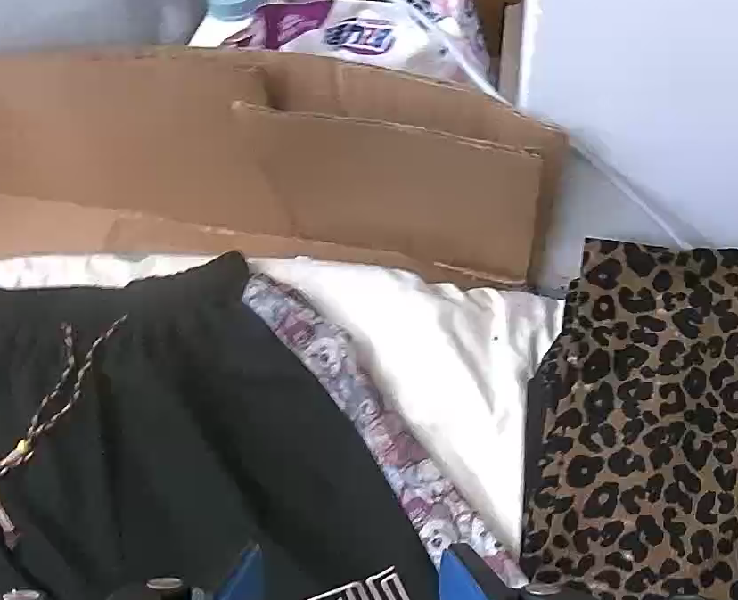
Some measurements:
Depth check: is the surface at (165,228) in front of the surface at (366,58) from the camera's point of view?
no
How far does the surface at (0,333) lie from the point of view of this shot?
Approximately 57.9 centimetres.
Compute the norm of the vector from the surface at (290,162) to the surface at (366,58).
Roughly 10.3 centimetres in a straight line.
What is the distance between the surface at (0,333) and the surface at (182,410), measured point to point?
I'd say 22.7 centimetres.
Work out how far the surface at (59,347) is from the camera's viewpoint.
56.4 centimetres.
